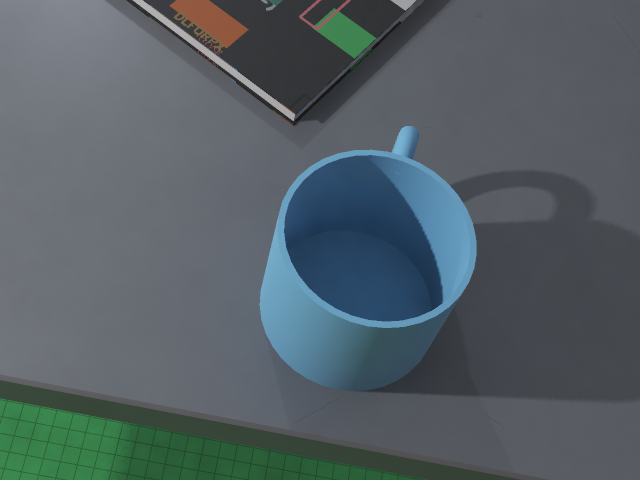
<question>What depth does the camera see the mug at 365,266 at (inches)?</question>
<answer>roughly 21.5 inches</answer>
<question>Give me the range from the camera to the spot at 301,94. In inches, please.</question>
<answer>roughly 23.0 inches</answer>
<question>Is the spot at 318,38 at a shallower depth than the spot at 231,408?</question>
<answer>no</answer>
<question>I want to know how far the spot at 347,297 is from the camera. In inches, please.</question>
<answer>roughly 21.1 inches</answer>
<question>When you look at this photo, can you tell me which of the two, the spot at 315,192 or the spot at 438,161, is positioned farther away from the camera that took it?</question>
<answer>the spot at 438,161</answer>
